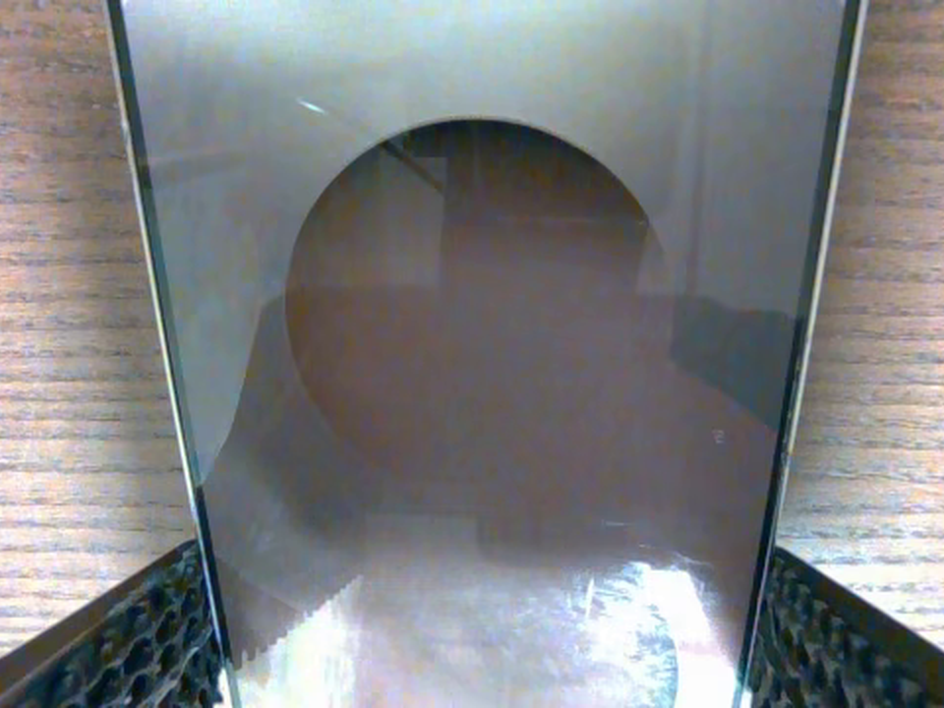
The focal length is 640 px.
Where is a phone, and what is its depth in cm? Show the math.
Pixel: (486, 197)
Edge pixels: (166, 353), (807, 353)
Size in pixels = 807 - 166 = 641 px
Actual size ≈ 7.9 cm
Distance from the camera = focal length * actual size / size in pixels = 640 * 7.9 / 641 = 7.9 cm
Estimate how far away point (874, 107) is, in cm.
7.6
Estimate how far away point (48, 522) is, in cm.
9.6
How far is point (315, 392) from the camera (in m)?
0.080
